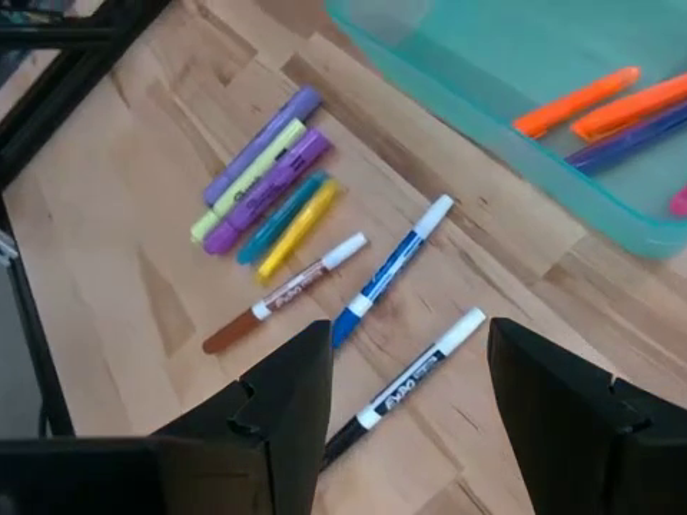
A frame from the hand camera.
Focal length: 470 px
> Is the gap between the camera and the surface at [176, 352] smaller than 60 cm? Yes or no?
Yes.
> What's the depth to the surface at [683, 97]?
~22.9 cm.
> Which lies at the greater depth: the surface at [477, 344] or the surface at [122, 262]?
The surface at [122, 262].
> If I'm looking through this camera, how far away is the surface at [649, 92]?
~23.3 cm.
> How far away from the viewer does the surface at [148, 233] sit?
~40.5 cm.
